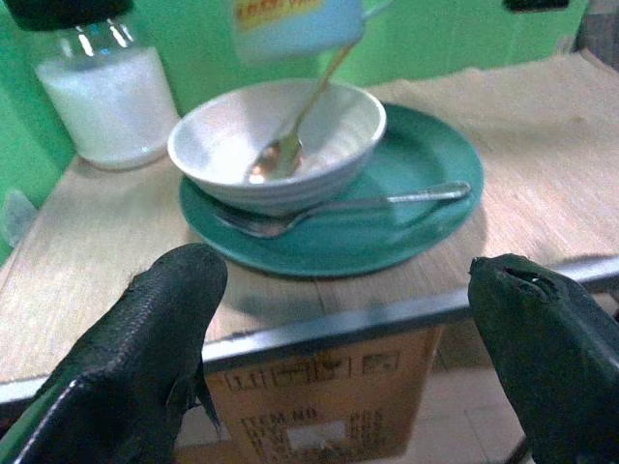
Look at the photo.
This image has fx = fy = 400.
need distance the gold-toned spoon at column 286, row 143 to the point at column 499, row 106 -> 235 millimeters
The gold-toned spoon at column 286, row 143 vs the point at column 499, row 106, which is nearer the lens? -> The gold-toned spoon at column 286, row 143
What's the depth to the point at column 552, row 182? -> 301 millimeters
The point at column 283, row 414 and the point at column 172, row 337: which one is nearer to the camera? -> The point at column 172, row 337
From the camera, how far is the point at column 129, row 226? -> 319 millimeters
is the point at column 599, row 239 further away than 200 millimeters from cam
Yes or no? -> Yes
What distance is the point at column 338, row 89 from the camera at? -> 309 millimeters
